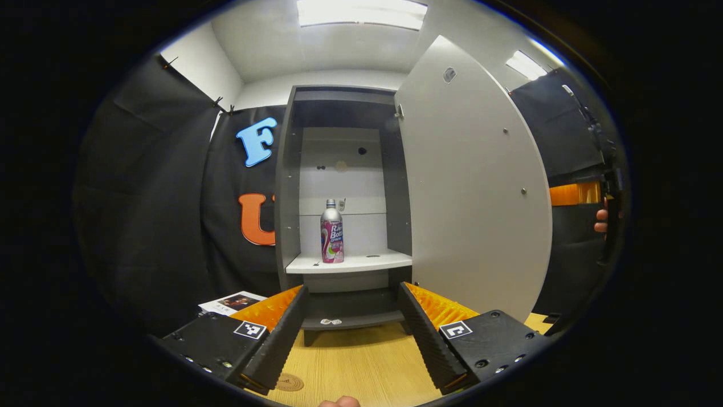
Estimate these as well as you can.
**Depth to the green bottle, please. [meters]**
not in the image

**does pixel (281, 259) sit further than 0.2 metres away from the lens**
yes

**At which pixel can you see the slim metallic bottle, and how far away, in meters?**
(332, 239), 0.466 metres

